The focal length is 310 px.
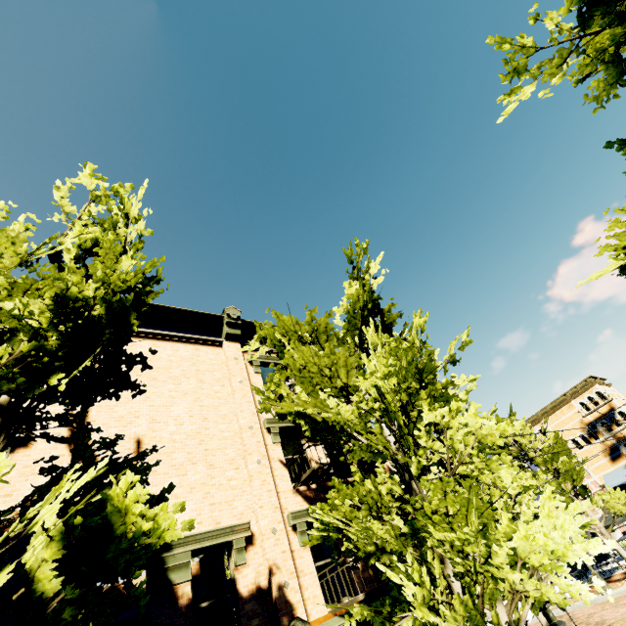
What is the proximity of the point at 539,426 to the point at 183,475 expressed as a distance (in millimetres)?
43794

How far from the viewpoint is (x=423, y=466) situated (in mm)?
7754

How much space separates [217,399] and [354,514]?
6.23 metres

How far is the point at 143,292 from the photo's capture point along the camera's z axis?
461 cm

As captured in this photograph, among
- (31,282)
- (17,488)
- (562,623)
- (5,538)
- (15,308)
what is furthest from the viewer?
(17,488)

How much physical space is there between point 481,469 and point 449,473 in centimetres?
62

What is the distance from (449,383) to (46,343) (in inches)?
311

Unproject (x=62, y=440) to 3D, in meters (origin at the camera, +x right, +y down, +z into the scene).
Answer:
(-4.14, 2.11, 5.17)

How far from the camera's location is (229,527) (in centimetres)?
782

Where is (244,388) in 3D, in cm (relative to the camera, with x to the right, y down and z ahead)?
(-250, 275, 1136)

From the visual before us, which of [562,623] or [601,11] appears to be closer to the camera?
[601,11]

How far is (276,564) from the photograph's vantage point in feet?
25.3

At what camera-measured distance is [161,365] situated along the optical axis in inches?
420

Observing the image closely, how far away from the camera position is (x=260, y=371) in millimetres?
12727

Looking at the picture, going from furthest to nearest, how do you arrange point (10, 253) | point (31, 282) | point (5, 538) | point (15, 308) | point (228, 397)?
point (228, 397), point (10, 253), point (31, 282), point (15, 308), point (5, 538)

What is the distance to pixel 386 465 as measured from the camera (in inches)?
476

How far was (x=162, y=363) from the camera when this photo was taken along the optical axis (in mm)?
10734

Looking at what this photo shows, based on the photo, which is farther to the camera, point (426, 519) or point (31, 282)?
point (426, 519)

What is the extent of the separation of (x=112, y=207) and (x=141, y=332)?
647 centimetres

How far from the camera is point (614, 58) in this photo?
491cm

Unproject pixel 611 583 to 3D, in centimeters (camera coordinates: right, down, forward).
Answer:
(1753, 1586, 1836)

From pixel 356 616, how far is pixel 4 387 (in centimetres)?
620

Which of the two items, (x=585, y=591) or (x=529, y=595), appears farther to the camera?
(x=585, y=591)
